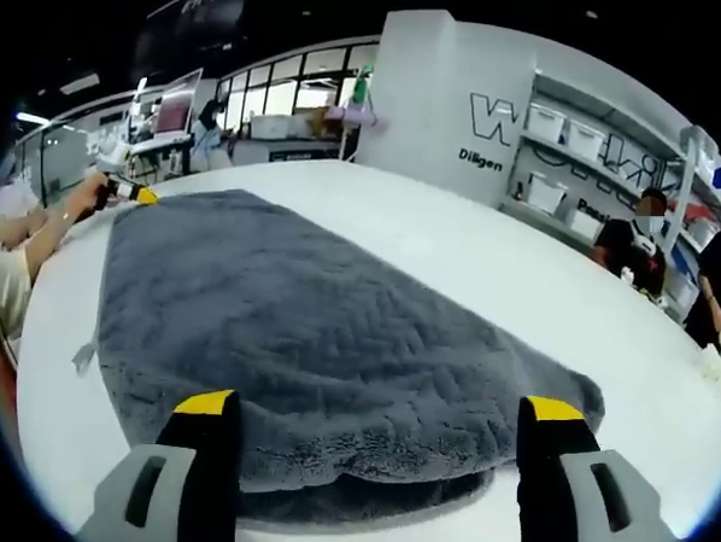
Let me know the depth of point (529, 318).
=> 0.263 m
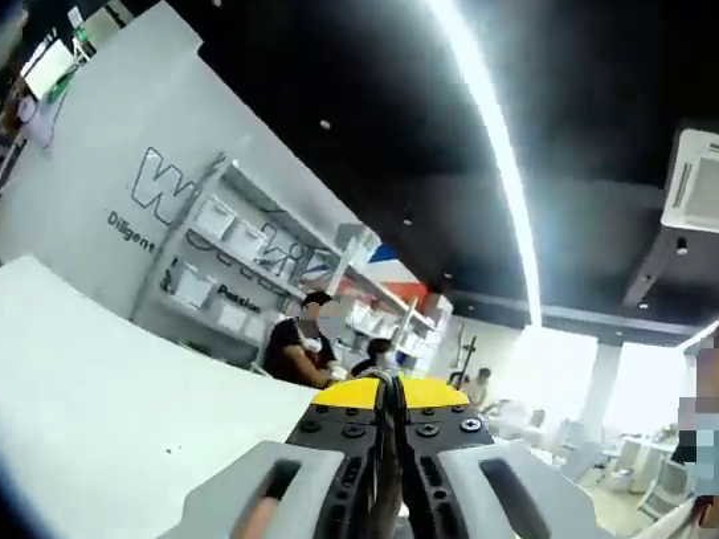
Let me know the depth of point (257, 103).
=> 2.328 m
